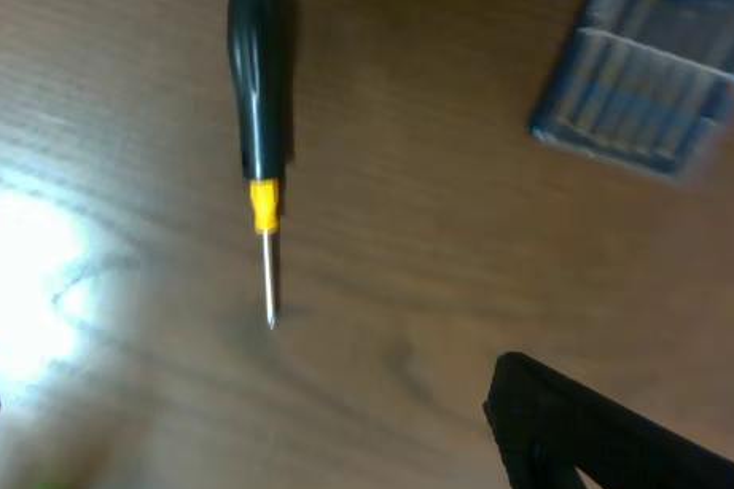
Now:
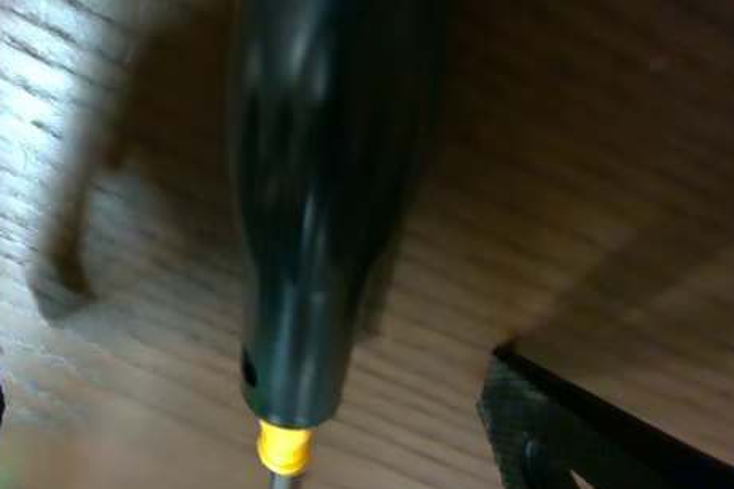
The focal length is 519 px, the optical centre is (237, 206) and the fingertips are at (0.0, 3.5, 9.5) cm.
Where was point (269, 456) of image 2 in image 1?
[259, 219]
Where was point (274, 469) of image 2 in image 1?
[261, 228]
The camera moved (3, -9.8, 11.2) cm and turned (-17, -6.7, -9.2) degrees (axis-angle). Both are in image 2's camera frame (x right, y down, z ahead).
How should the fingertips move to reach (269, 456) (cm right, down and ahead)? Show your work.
Match in image 1: (259, 219)
Lens distortion: small
Without the rotation = (259, 219) rotated by (17, 6.7, 9.2) degrees = (333, 70)
Parallax in y = 70 - 456 = -386 px
Pixels from centre = 70 - 206 = -136 px
Depth = (focal length * move down - pixels from centre * move ahead) / parallax = (519 * (-9.8) - (-136) * 11.2) / (-386) = (-5086.2 - (-1523.2)) / (-386) = -3563 / (-386) = 9.2 cm
Right of the camera = (x - centre x) * depth / focal length = (269 - 237) * 9.2 / 519 = 0.6 cm
Down from the camera = (y - centre y) * depth / focal length = (456 - 206) * 9.2 / 519 = 4.4 cm
From the fingertips = (right, down, depth) - fingertips = (0.6, 4.4, 9.2) - (0.0, 3.5, 9.5) = (0.6, 0.9, -0.3) cm
Would closing now pinch that exact spot? yes
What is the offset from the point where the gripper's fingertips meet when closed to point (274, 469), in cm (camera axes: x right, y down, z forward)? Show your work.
Match in image 1: (261, 228)
Lens distortion: small
Without the rotation = (261, 228) rotated by (17, 6.7, 9.2) degrees = (333, 80)
Parallax in y = 80 - 469 = -389 px
Pixels from centre = 80 - 206 = -126 px
Depth = (focal length * move down - pixels from centre * move ahead) / parallax = (519 * (-9.8) - (-126) * 11.2) / (-389) = (-5086.2 - (-1411.2)) / (-389) = -3675 / (-389) = 9.4 cm
Right of the camera = (x - centre x) * depth / focal length = (274 - 237) * 9.4 / 519 = 0.7 cm
Down from the camera = (y - centre y) * depth / focal length = (469 - 206) * 9.4 / 519 = 4.8 cm
From the fingertips = (right, down, depth) - fingertips = (0.7, 4.8, 9.4) - (0.0, 3.5, 9.5) = (0.7, 1.3, -0.1) cm
Would closing now pinch that exact spot? maybe
